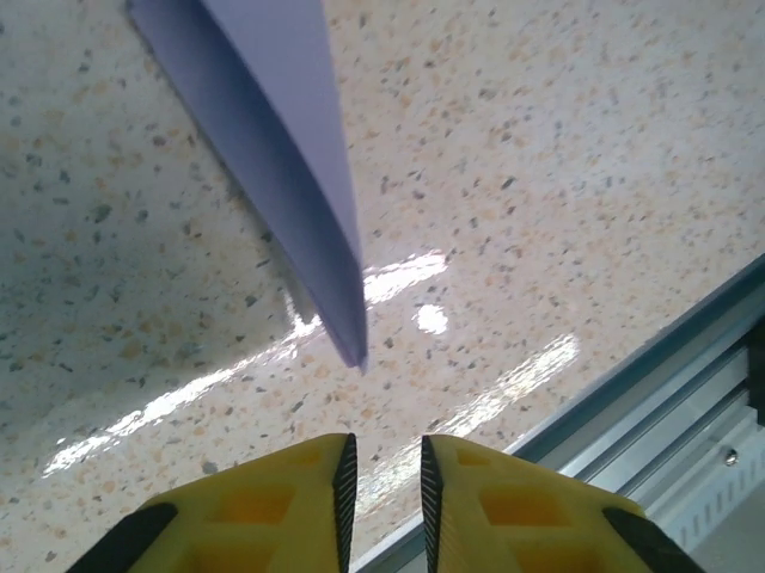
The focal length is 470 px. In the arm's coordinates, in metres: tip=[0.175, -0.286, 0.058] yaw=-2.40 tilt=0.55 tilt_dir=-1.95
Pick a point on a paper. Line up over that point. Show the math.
Paper: at (248, 65)
Going straight down, the gripper lands at: (308, 368)
Gap right in the picture ≈ -0.013 m
Gap up in the picture ≈ 0.079 m
Picture right, in the arm's axes = (cos(yaw), sin(yaw)) = (cos(-2.40), sin(-2.40)) = (-0.737, -0.675)
Picture up, in the arm's axes = (-sin(yaw), cos(yaw)) = (0.675, -0.737)
Move = gap right · picture right + gap up · picture up = -0.013 · (-0.737, -0.675) + 0.079 · (0.675, -0.737) = (0.063, -0.049) m
Goal = tip + move = (0.175, -0.286) + (0.063, -0.049) = (0.238, -0.335) m
Distance to move = √(0.063² + (-0.049)²) = 0.080 m
Already lined up (within 0.02 m)? 0.080 ≥ 0.02, so no
